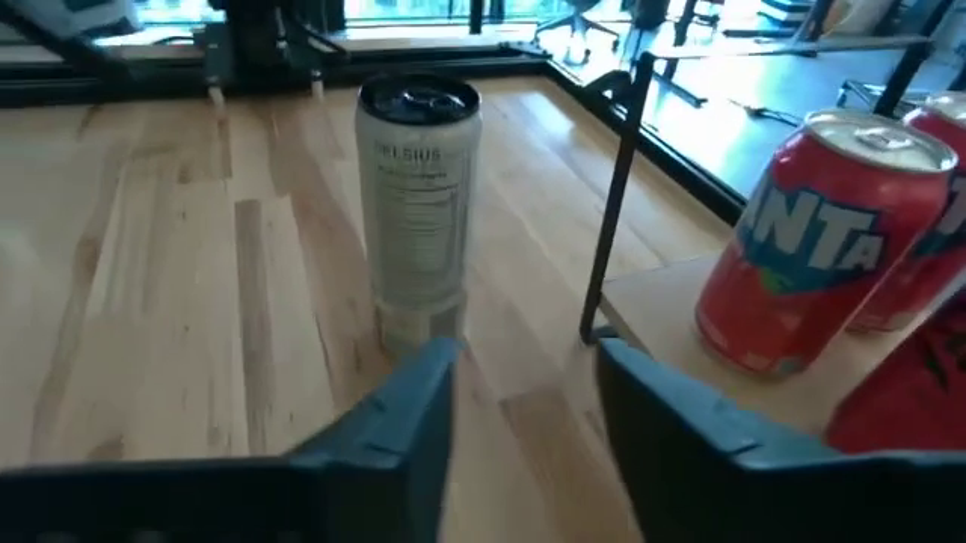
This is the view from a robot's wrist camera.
[request] Left or right of the claw is the red cola can @ 847,201? Tell me briefly.
[reply] Right!
[request] How far is it, along the gripper's heading, from the fingertips to the red cola can @ 847,201 in inches? Tell me briefly.
[reply] Around 3.5 inches forward.
